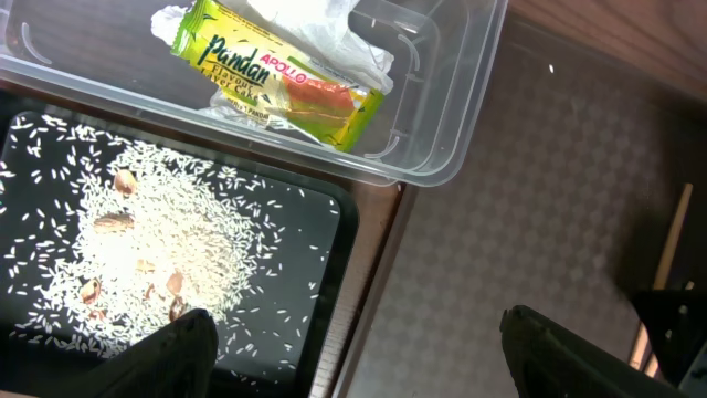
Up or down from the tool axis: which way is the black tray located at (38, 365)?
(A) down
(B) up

A

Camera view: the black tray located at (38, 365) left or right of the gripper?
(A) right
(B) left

B

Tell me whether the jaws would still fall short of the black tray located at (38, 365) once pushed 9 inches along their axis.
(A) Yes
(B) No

B

